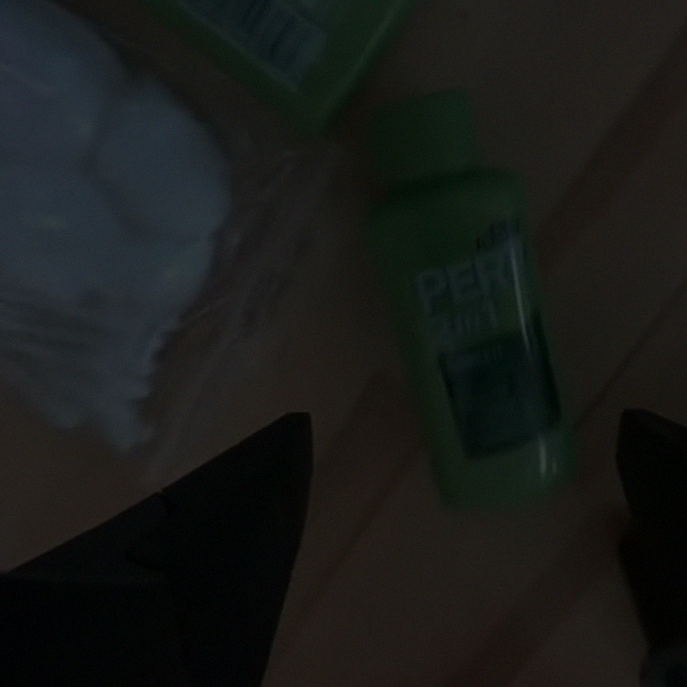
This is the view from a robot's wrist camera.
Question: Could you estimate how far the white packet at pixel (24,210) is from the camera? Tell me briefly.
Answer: Close to 125 mm.

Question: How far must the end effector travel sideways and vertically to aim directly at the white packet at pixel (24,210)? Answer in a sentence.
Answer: Move 91 mm left and 36 mm up.

